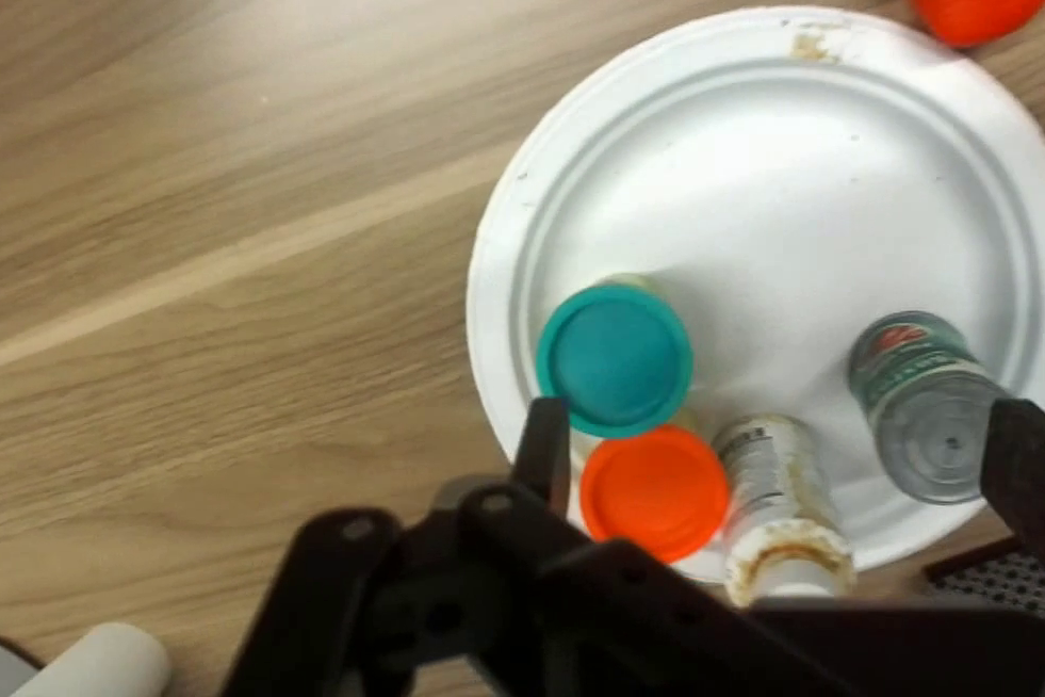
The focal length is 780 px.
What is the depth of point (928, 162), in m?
0.273
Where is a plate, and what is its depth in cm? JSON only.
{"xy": [787, 162], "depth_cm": 27.9}
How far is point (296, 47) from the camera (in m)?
0.278
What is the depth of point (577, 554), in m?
0.096
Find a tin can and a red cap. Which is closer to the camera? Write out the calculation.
Tin can: at (925, 391), depth ≈ 23.8 cm
Red cap: at (655, 487), depth ≈ 26.8 cm
Comparison: 23.8 < 26.8
Answer: tin can
